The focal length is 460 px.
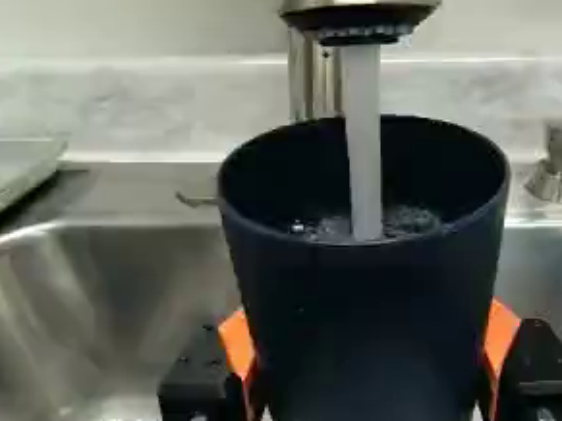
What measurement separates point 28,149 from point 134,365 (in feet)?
0.76

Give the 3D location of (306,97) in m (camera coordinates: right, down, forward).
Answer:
(0.019, -0.080, 0.334)

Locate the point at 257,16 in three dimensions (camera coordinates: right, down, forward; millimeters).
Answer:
(-19, -177, 437)

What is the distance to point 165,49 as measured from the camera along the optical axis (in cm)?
47.1

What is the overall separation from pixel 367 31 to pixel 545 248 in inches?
10.16

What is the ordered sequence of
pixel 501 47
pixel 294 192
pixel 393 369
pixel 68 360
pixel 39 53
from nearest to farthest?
pixel 393 369 < pixel 294 192 < pixel 501 47 < pixel 68 360 < pixel 39 53

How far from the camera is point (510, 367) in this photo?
115 millimetres

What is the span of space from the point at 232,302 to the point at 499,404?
30.1cm

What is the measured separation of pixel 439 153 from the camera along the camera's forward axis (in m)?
0.13

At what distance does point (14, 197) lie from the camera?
0.43 meters

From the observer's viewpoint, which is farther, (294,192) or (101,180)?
(101,180)

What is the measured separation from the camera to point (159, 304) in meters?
0.42

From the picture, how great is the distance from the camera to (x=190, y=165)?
1.558 feet

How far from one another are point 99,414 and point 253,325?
0.41 metres

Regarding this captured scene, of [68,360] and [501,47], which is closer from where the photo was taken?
[501,47]

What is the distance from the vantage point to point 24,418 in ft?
1.34

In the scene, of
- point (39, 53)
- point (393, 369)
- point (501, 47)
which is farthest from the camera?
point (39, 53)

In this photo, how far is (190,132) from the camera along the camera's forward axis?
487mm

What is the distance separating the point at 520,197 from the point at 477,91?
0.375 feet

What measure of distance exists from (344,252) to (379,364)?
0.093 feet

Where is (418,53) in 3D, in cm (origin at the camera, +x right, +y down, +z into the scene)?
(12.5, -14.4, 41.0)

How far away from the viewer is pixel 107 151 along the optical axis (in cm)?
51.3
